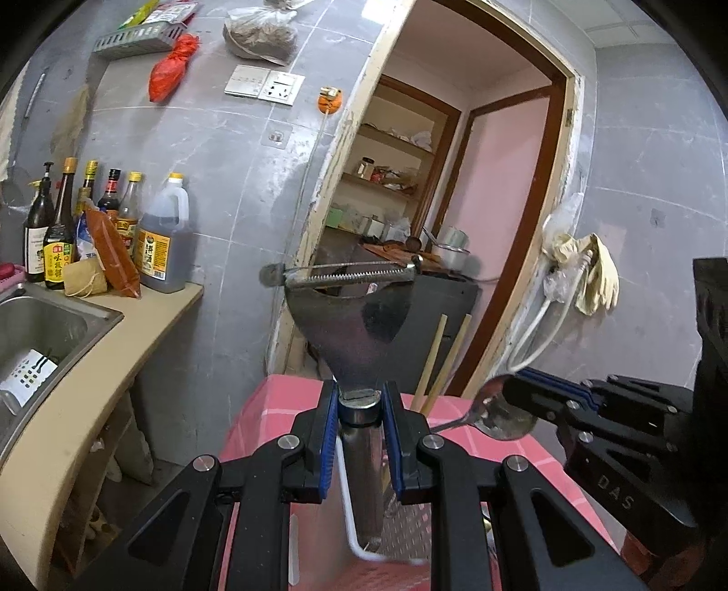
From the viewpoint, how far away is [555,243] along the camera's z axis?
0.72m

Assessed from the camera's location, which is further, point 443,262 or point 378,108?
point 378,108

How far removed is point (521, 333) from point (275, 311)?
31.19 inches

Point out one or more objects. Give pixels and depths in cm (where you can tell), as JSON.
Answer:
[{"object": "metal spoon", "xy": [498, 412], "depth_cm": 14.2}, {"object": "metal peeler-like scraper", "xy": [353, 314]}, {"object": "white perforated basket", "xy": [391, 532]}]

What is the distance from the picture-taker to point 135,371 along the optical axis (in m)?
0.29

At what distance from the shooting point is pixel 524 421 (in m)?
0.13

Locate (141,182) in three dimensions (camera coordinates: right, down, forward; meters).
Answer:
(-0.522, -0.319, 0.459)

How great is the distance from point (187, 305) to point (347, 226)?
150.8 cm

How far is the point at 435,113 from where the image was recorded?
65.20 inches

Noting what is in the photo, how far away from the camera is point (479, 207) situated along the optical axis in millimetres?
1411

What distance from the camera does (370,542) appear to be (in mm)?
79

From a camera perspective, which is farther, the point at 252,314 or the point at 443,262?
the point at 443,262

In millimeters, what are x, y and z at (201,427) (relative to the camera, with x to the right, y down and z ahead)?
(-519, 363, 762)

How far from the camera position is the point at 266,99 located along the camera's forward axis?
463 millimetres

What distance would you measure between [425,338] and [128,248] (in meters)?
1.19

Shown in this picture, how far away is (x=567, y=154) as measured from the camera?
0.67 meters

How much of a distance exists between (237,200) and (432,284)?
864mm
